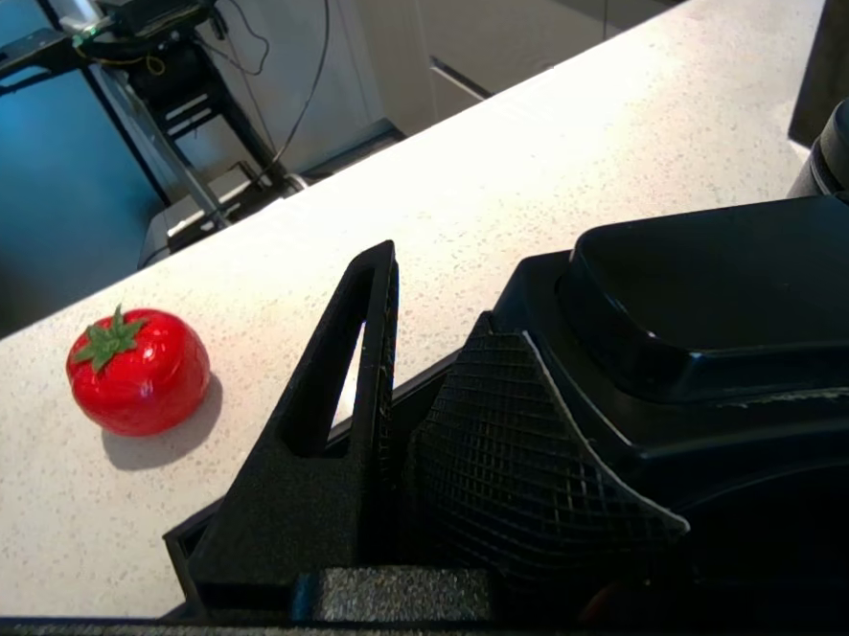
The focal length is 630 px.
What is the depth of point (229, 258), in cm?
49.8
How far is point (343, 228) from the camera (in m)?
0.50
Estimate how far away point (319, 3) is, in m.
1.61
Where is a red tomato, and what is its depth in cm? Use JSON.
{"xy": [139, 361], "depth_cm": 35.7}
